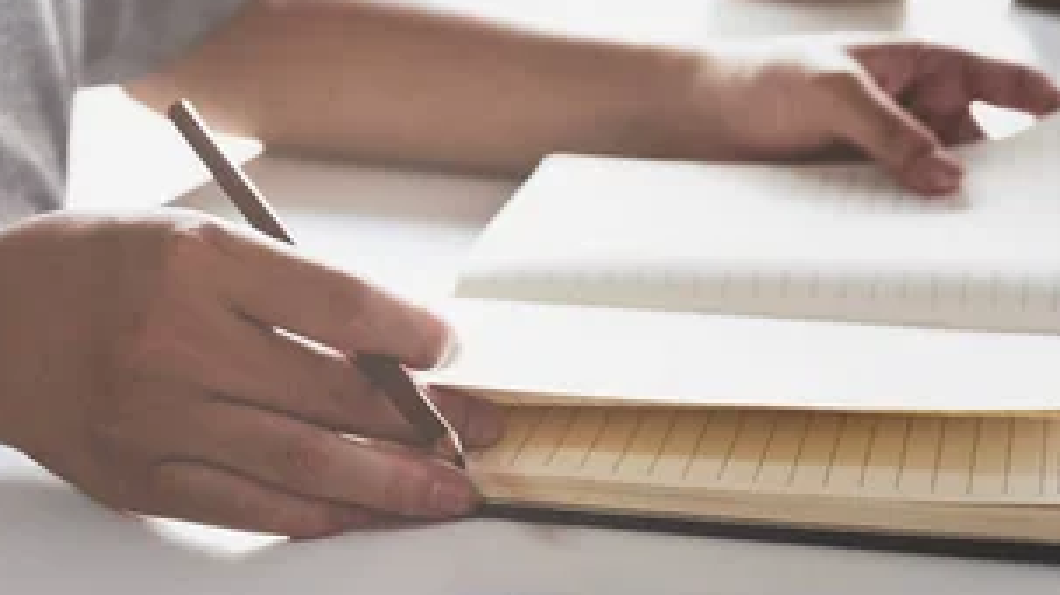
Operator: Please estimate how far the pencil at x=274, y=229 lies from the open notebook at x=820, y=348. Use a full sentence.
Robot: The actual distance between the pencil at x=274, y=229 and the open notebook at x=820, y=348 is close to 17.7 cm.
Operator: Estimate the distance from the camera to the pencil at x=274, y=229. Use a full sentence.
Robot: The range from the camera to the pencil at x=274, y=229 is 91.9 cm.
